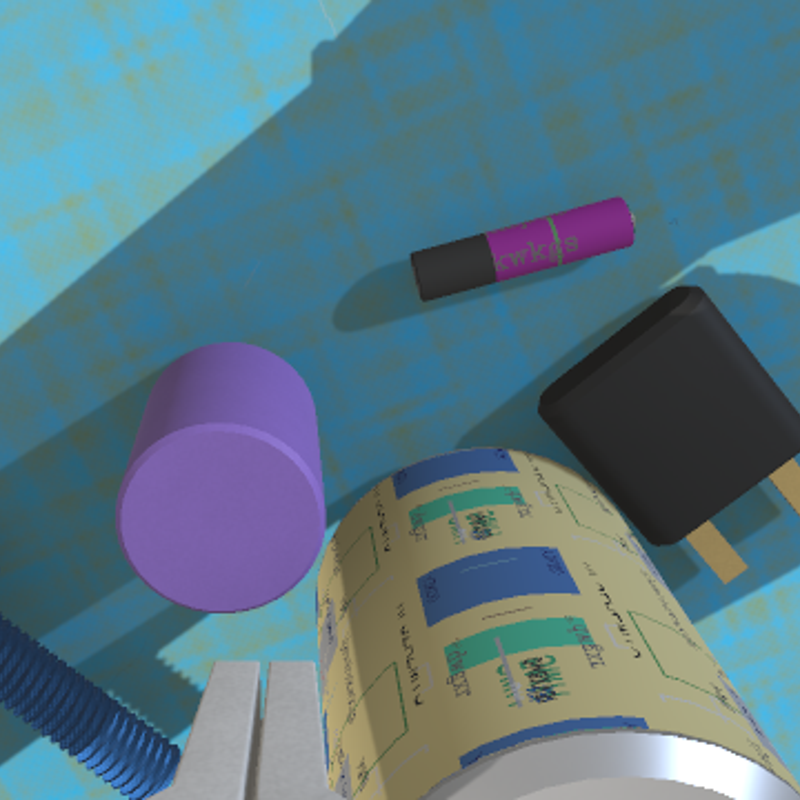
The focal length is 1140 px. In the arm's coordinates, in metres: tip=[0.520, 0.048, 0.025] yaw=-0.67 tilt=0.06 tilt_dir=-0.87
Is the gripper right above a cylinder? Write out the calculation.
Cylinder: at (223, 481)
Where the gripper would land: (269, 532)
Offset right in the picture ≈ -0.007 m
Offset up in the picture ≈ 0.009 m
Picture right, in the arm's axes = (cos(yaw), sin(yaw)) = (cos(-0.67), sin(-0.67)) = (0.784, -0.621)
Picture up, in the arm's axes = (-sin(yaw), cos(yaw)) = (0.621, 0.784)
Move = offset right × picture right + offset up × picture up = -0.007 × (0.784, -0.621) + 0.009 × (0.621, 0.784) = (0.000, 0.011) m
New position = tip + move = (0.520, 0.048) + (0.000, 0.011) = (0.520, 0.059) m
Distance to move = √(0.000² + 0.011²) = 0.011 m
Lined up (within 0.02 m)? 0.011 < 0.02, so yes
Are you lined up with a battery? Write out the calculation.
Battery: at (523, 247)
Where the gripper would land: (269, 532)
Offset right in the picture ≈ 0.052 m
Offset up in the picture ≈ 0.041 m
Picture right, in the arm's axes = (cos(yaw), sin(yaw)) = (cos(-0.67), sin(-0.67)) = (0.784, -0.621)
Picture up, in the arm's axes = (-sin(yaw), cos(yaw)) = (0.621, 0.784)
Move = offset right × picture right + offset up × picture up = 0.052 × (0.784, -0.621) + 0.041 × (0.621, 0.784) = (0.066, 0.000) m
New position = tip + move = (0.520, 0.048) + (0.066, 0.000) = (0.586, 0.048) m
Distance to move = √(0.066² + 0.000²) = 0.066 m
Lined up (within 0.02 m)? 0.066 ≥ 0.02, so no
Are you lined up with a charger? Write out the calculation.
Charger: at (681, 425)
Where the gripper would land: (269, 532)
Offset right in the picture ≈ 0.086 m
Offset up in the picture ≈ 0.004 m
Picture right, in the arm's axes = (cos(yaw), sin(yaw)) = (cos(-0.67), sin(-0.67)) = (0.784, -0.621)
Picture up, in the arm's axes = (-sin(yaw), cos(yaw)) = (0.621, 0.784)
Move = offset right × picture right + offset up × picture up = 0.086 × (0.784, -0.621) + 0.004 × (0.621, 0.784) = (0.070, -0.050) m
New position = tip + move = (0.520, 0.048) + (0.070, -0.050) = (0.590, -0.002) m
Distance to move = √(0.070² + (-0.050)²) = 0.086 m
Lined up (within 0.02 m)? 0.086 ≥ 0.02, so no
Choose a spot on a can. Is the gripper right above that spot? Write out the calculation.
Can: at (518, 650)
Where the gripper would land: (269, 532)
Offset right in the picture ≈ 0.039 m
Offset up in the picture ≈ -0.005 m
Picture right, in the arm's axes = (cos(yaw), sin(yaw)) = (cos(-0.67), sin(-0.67)) = (0.784, -0.621)
Picture up, in the arm's axes = (-sin(yaw), cos(yaw)) = (0.621, 0.784)
Move = offset right × picture right + offset up × picture up = 0.039 × (0.784, -0.621) + (-0.005) × (0.621, 0.784) = (0.027, -0.028) m
New position = tip + move = (0.520, 0.048) + (0.027, -0.028) = (0.547, 0.020) m
Distance to move = √(0.027² + (-0.028)²) = 0.039 m
Lined up (within 0.02 m)? 0.039 ≥ 0.02, so no
